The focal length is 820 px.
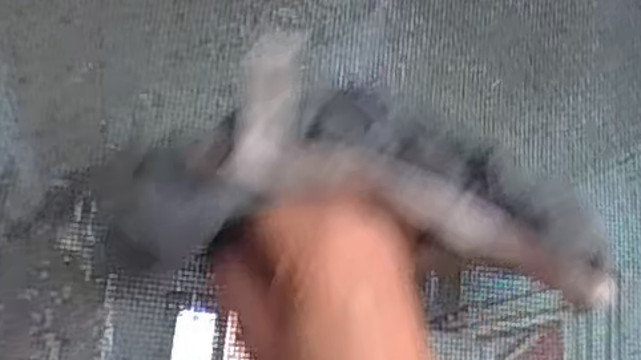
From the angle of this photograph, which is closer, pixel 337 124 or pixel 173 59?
pixel 337 124

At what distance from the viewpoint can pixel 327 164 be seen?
29.5 centimetres

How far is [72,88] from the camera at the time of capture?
1.140ft

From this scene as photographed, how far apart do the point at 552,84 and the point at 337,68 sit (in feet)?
0.355

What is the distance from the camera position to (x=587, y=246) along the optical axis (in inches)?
12.53

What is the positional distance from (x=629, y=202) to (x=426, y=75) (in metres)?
0.115

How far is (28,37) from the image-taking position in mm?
346

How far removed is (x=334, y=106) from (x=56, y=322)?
5.35 inches

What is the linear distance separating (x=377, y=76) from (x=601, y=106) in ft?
0.379

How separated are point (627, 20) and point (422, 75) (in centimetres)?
11.7

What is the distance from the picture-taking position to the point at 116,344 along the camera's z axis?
12.71 inches

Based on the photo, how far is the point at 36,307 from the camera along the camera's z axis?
31.8 cm

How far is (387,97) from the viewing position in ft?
1.055

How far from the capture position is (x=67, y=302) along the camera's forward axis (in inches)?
12.66

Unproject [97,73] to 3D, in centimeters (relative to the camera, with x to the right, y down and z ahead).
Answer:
(-9.5, -4.5, 35.2)

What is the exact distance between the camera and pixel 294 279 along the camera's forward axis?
28.4 cm

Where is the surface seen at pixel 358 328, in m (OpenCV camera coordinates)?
(0.013, 0.051, 0.280)

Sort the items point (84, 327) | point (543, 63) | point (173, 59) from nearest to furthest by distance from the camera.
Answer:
point (84, 327)
point (173, 59)
point (543, 63)

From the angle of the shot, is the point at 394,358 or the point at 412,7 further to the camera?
the point at 412,7

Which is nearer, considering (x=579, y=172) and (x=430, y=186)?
(x=430, y=186)

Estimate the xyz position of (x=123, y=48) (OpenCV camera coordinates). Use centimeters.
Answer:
(-8.5, -5.7, 35.7)

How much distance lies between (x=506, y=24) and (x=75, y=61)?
20.3 cm

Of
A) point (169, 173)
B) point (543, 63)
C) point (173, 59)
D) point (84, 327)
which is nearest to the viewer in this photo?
point (169, 173)
